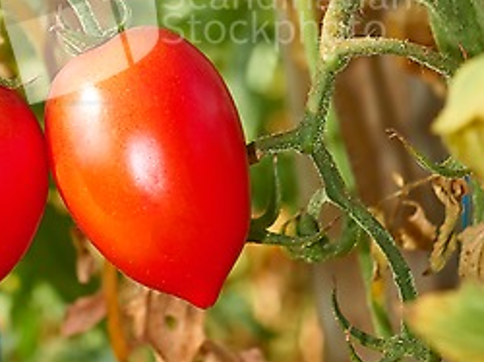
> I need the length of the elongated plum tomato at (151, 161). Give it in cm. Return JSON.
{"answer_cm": 6.8}
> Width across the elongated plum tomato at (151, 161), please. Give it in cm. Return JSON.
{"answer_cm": 4.6}
